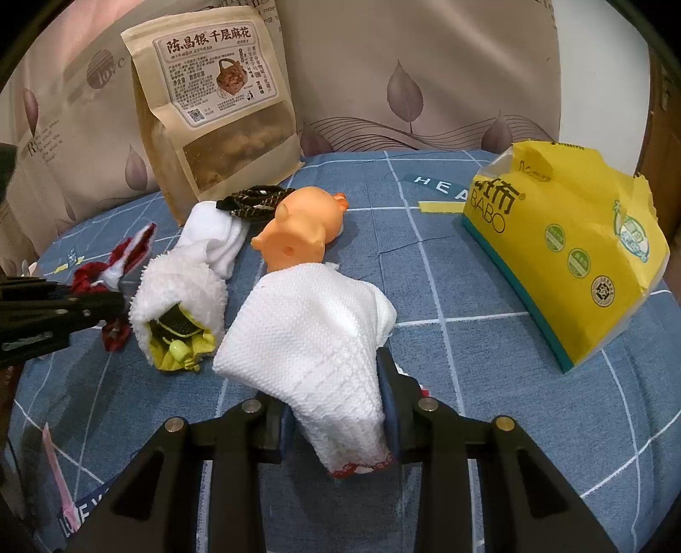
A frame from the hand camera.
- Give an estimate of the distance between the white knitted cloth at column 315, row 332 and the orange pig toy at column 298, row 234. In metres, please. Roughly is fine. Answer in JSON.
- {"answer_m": 0.08}
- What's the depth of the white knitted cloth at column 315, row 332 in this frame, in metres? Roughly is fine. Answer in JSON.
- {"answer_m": 0.09}
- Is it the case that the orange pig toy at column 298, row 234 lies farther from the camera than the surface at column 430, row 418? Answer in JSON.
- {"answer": true}
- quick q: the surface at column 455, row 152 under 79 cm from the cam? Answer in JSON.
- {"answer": true}
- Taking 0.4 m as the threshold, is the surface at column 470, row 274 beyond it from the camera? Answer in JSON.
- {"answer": false}
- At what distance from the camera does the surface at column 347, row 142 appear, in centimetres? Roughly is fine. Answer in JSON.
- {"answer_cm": 34}
